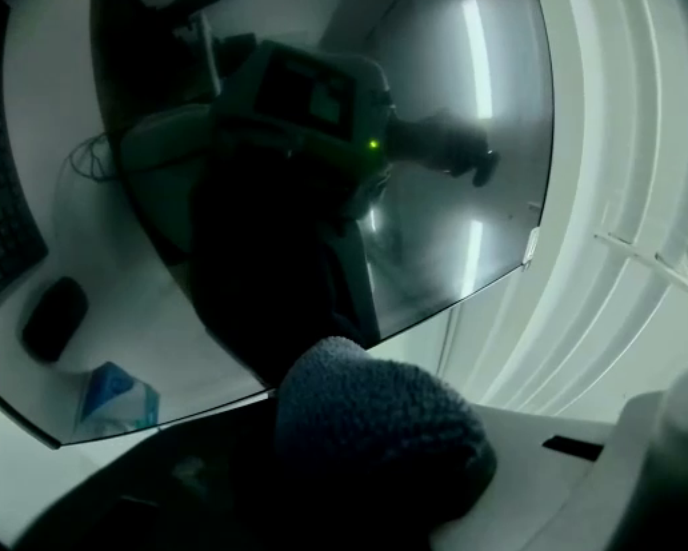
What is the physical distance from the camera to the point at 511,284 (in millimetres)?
647

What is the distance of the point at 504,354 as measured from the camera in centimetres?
94.7

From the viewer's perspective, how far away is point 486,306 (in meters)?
0.771

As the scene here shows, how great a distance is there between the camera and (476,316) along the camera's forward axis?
840 mm

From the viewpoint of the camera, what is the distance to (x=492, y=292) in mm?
717

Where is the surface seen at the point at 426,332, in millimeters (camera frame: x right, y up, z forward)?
(403, -281, 924)

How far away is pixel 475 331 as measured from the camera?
2.862ft

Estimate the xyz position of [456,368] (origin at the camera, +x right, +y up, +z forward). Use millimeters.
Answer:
(718, -592, 1105)

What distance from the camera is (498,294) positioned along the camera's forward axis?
0.694 meters

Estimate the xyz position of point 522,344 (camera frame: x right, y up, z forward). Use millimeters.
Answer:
(985, -375, 855)

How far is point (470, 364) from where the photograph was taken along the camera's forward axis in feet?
3.194

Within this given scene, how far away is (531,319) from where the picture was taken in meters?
0.744
